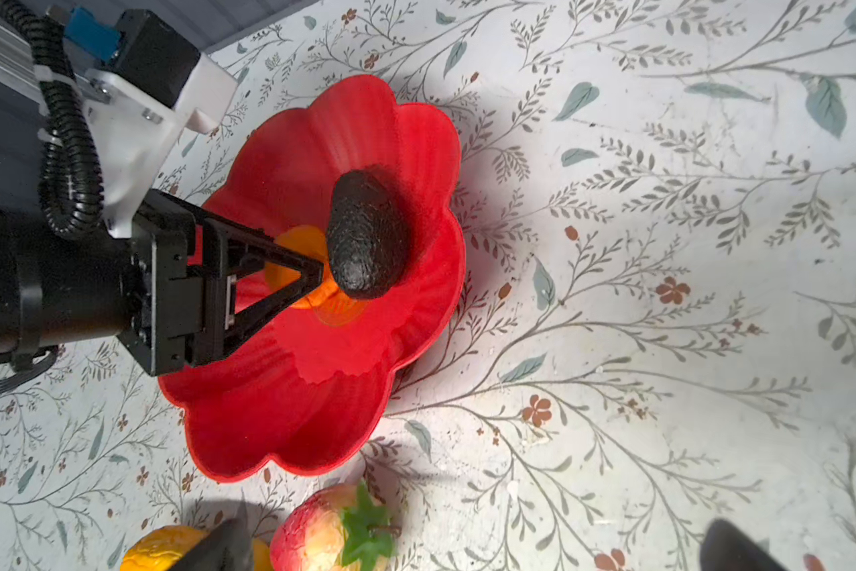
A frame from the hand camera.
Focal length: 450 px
- Along the image's horizontal axis, which side of the red flower-shaped fruit bowl seen at (288, 405) do the jaws fall on?
A) left
B) right
- B
- Relative to the photo, should the avocado be pushed down or up so it arrives at the red flower-shaped fruit bowl seen at (288, 405)?
A) down
B) up
- A
- moving the gripper 9.3 centimetres forward: do the fingertips end up short of the red flower-shaped fruit bowl seen at (288, 405)?
A) No
B) Yes
- B
